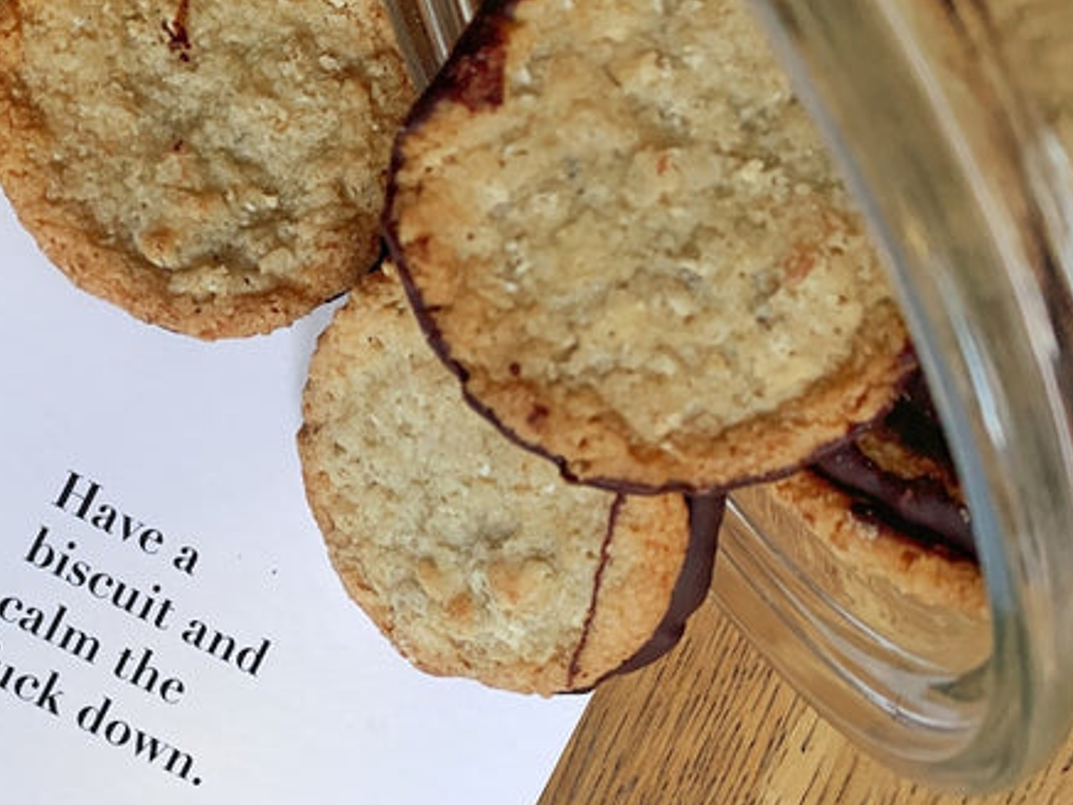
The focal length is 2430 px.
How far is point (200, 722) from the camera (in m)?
0.369
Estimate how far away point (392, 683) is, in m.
0.366
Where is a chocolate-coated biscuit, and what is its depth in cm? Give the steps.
Position in the image: (481, 520)
Edge pixels: (308, 382), (648, 658)
Apparent size = √((648 - 308)² + (658 - 382)²) = 438 px
True size ≈ 6.3 cm
Depth = focal length × true size / apparent size = 2430 × 6.3 / 438 = 35.0 cm
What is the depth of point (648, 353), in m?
0.302
